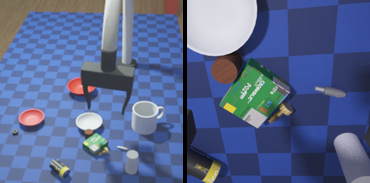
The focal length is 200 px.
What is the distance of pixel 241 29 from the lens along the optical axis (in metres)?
0.20

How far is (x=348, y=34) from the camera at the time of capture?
0.22m

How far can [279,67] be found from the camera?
0.773 ft

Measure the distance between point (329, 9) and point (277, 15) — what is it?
52mm

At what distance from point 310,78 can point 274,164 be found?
0.15 meters

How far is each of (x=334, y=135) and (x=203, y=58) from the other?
201 mm

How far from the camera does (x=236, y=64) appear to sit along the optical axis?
0.20 meters

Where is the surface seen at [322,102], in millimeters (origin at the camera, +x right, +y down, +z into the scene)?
(55, 14, 258)

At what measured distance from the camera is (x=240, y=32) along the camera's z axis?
0.668 feet

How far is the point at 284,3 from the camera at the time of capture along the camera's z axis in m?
0.20

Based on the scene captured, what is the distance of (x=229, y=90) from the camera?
0.730ft

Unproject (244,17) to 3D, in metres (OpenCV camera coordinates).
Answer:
(-0.035, -0.075, 0.200)

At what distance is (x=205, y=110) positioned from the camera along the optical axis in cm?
26.4

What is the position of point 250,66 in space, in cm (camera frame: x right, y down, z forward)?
(-3.0, -2.6, 20.9)

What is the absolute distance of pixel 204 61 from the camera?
9.09 inches

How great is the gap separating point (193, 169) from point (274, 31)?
0.723 feet

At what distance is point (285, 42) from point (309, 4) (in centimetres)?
4.5
